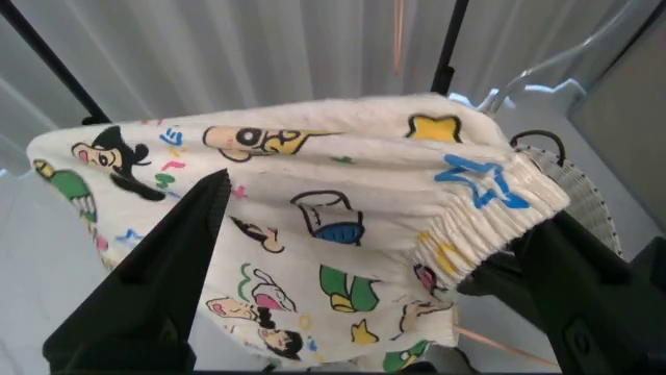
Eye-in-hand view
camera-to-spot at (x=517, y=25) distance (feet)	4
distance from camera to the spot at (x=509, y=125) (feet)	5
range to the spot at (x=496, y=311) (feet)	4
